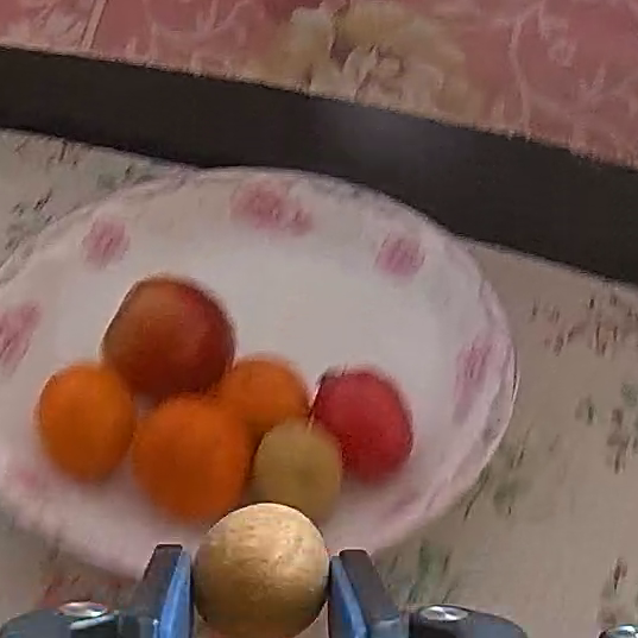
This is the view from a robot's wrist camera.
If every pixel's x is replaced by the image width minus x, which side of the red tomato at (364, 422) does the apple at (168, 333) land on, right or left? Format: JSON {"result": "right"}
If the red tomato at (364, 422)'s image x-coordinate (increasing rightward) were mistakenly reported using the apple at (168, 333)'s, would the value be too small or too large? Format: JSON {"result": "too small"}
